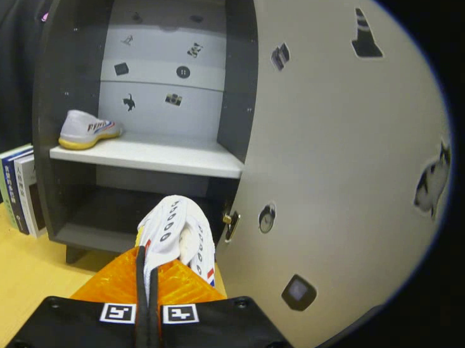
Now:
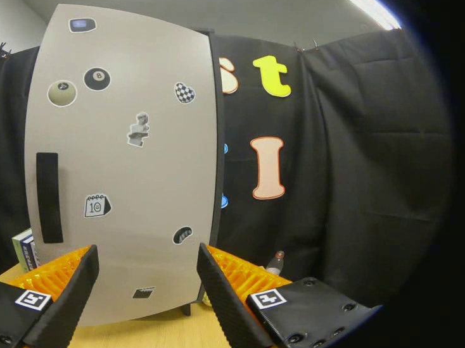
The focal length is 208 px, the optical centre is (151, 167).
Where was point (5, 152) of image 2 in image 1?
[8, 73]
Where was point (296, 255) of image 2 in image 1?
hidden
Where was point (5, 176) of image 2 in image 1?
[5, 99]
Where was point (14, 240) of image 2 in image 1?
out of view
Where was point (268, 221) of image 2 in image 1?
hidden
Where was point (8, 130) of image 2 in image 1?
[15, 51]
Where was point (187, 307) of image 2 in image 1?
hidden
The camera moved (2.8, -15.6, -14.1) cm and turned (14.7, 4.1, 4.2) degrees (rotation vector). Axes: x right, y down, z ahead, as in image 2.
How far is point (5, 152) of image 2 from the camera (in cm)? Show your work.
Same point in image 1: (8, 73)
Lens distortion: too large to triangulate
Depth by eye ≈ 81.7 cm
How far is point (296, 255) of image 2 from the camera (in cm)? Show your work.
Same point in image 1: hidden, so can't triangulate
Depth by eye ≈ 77.3 cm
